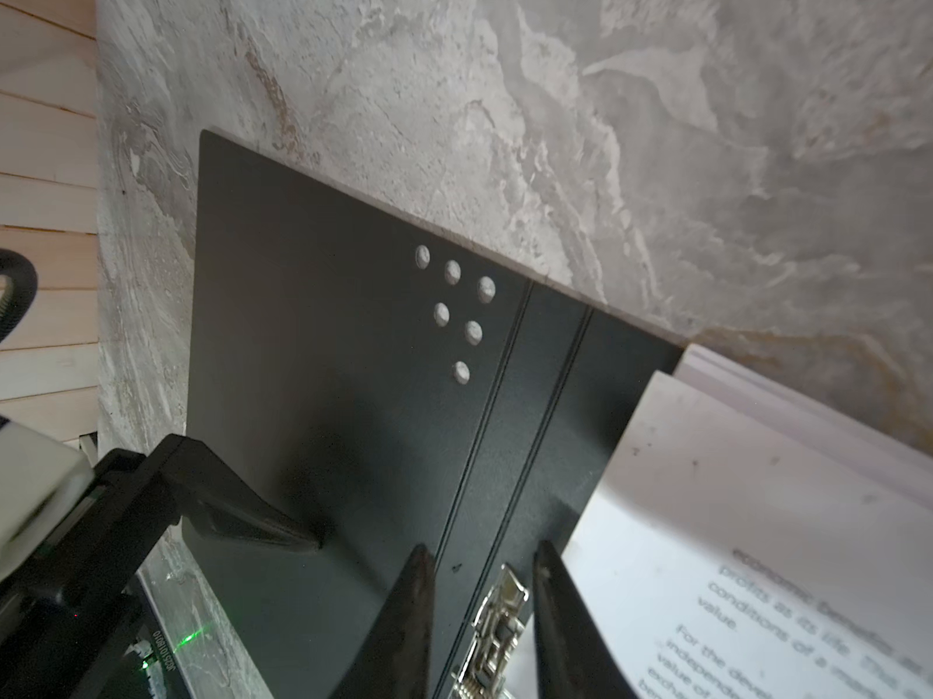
Input: How much space is there between your fingertips and the clip?
Output: 5.9 cm
